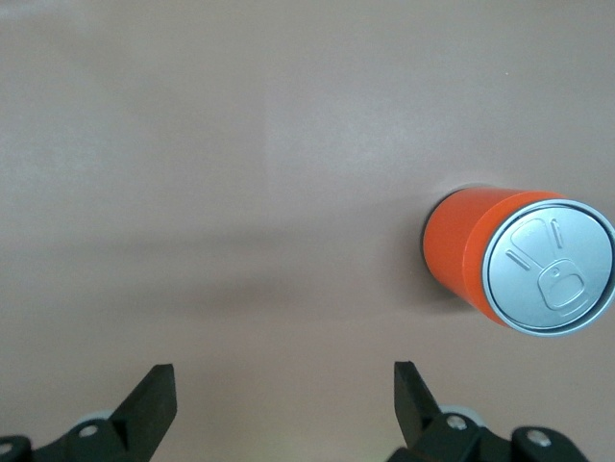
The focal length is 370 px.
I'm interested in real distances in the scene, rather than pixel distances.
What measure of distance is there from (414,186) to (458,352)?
0.309 m

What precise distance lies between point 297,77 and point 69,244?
0.475 m

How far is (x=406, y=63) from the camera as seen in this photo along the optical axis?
0.587 metres

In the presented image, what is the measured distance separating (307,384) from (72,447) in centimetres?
61.5

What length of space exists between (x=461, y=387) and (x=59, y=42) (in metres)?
0.892

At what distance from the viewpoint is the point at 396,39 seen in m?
0.581

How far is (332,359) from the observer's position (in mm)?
663

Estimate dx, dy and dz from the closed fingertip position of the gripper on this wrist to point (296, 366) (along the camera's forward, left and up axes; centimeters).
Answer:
(50.1, 1.3, -17.9)

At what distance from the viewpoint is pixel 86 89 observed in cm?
59.1

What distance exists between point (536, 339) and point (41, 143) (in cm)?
91.0

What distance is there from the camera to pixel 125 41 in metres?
0.580

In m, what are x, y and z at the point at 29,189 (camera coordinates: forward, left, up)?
(0.615, 0.468, 0.072)

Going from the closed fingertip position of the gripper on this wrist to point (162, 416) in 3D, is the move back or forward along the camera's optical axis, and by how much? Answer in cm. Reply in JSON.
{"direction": "back", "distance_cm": 2.6}

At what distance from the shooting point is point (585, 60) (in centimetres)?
58.6

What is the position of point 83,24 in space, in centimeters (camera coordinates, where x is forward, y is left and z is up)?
(57.6, 35.5, 32.5)

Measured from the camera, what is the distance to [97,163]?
0.609m

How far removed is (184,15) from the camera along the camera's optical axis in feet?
1.887

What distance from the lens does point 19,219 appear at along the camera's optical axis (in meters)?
0.622

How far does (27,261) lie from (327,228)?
20.40 inches

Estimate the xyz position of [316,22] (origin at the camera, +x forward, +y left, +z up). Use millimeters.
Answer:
(577, -10, 328)

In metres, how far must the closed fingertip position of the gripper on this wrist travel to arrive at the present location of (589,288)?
0.441

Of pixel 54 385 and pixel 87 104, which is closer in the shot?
pixel 87 104

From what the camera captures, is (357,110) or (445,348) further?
(445,348)

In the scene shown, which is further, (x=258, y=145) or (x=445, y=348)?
(x=445, y=348)

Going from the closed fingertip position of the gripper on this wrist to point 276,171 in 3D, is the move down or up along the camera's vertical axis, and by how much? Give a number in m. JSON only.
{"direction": "up", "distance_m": 0.159}
